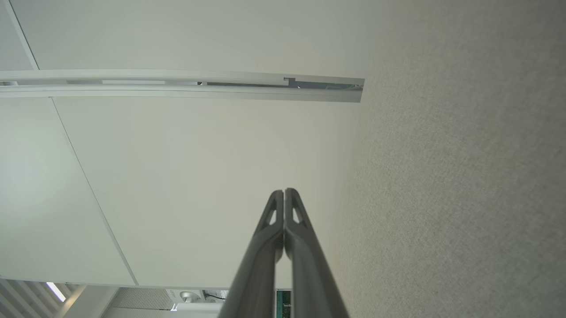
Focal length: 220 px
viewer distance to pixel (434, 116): 19 cm
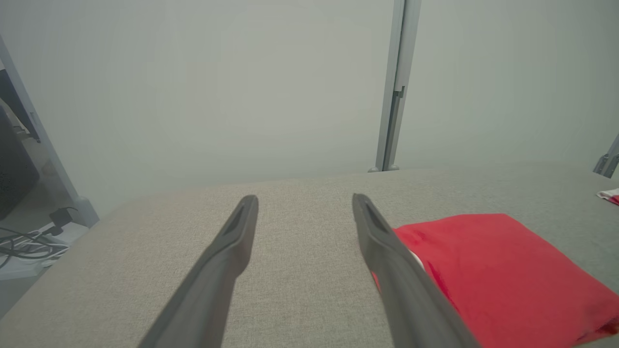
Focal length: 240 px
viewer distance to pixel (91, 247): 34 cm
